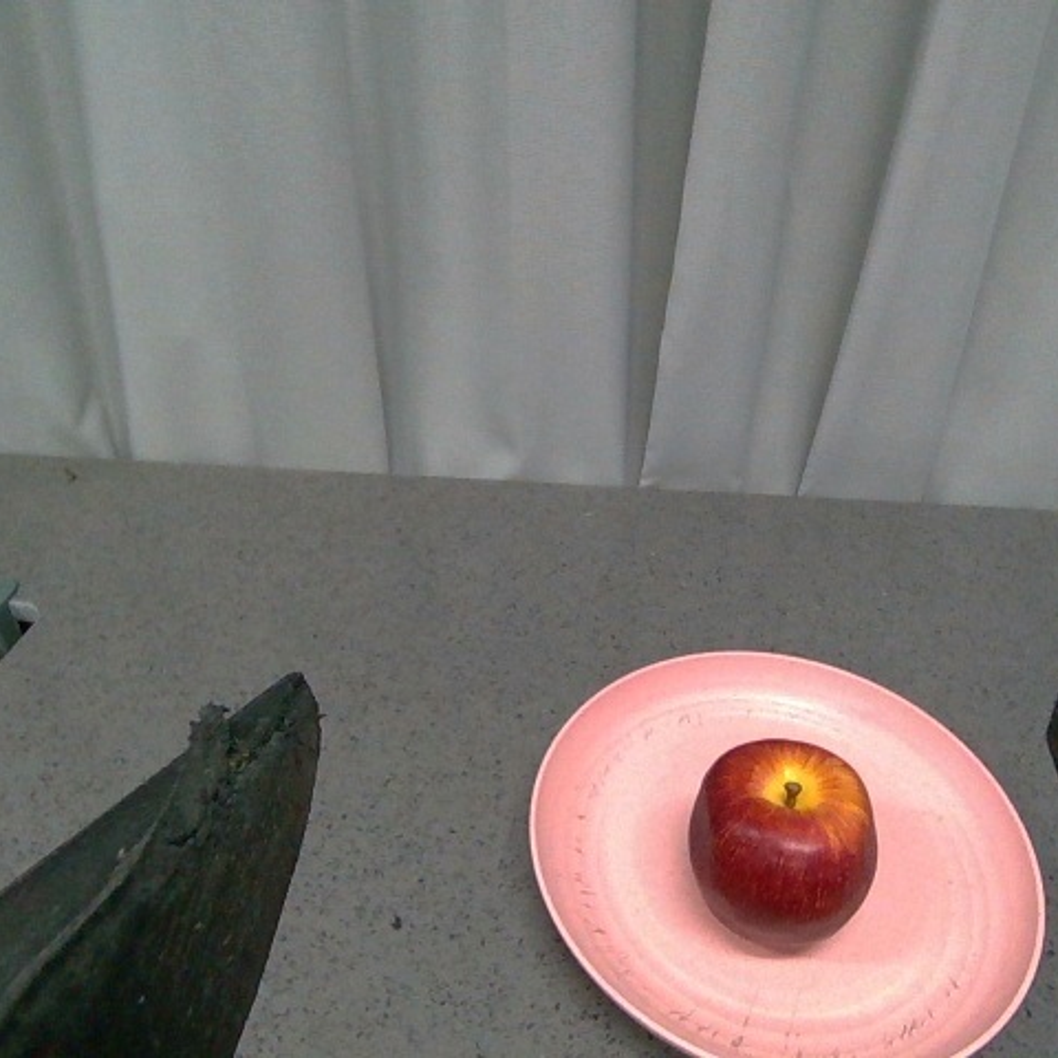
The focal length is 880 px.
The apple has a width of 7.4cm.
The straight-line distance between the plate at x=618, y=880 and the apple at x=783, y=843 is 9.4cm.
